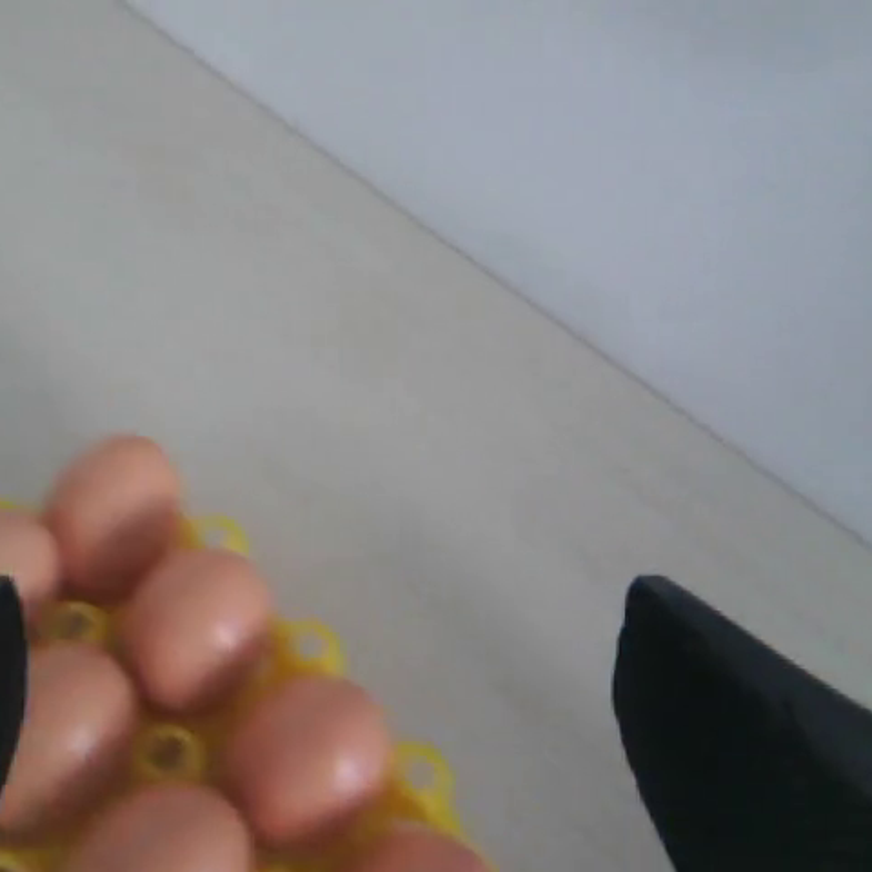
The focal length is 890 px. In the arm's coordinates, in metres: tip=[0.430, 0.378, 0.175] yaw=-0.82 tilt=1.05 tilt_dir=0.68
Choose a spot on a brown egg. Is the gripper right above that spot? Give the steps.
Brown egg: pixel (309, 754)
Spot straight below the gripper: (255, 853)
Offset right in the picture ≈ 0.011 m
Offset up in the picture ≈ 0.021 m
Picture right, in the arm's axes = (cos(yaw), sin(yaw)) = (cos(-0.82), sin(-0.82)) = (0.682, -0.731)
Picture up, in the arm's axes = (-sin(yaw), cos(yaw)) = (0.731, 0.682)
Move = offset right × picture right + offset up × picture up = 0.011 × (0.682, -0.731) + 0.021 × (0.731, 0.682) = (0.023, 0.006) m
Goal = tip + move = (0.430, 0.378) + (0.023, 0.006) = (0.453, 0.384) m
Distance to move = √(0.023² + 0.006²) = 0.024 m
Lined up (within 0.02 m)? 0.024 ≥ 0.02, so no
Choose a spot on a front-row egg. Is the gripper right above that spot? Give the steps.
Front-row egg: pixel (9, 544)
Spot straight below the gripper: (255, 853)
Offset right in the picture ≈ -0.072 m
Offset up in the picture ≈ 0.073 m
Picture right, in the arm's axes = (cos(yaw), sin(yaw)) = (cos(-0.82), sin(-0.82)) = (0.682, -0.731)
Picture up, in the arm's axes = (-sin(yaw), cos(yaw)) = (0.731, 0.682)
Move = offset right × picture right + offset up × picture up = -0.072 × (0.682, -0.731) + 0.073 × (0.731, 0.682) = (0.004, 0.102) m
Goal = tip + move = (0.430, 0.378) + (0.004, 0.102) = (0.434, 0.480) m
Distance to move = √(0.004² + 0.102²) = 0.102 m
Lined up (within 0.02 m)? 0.102 ≥ 0.02, so no
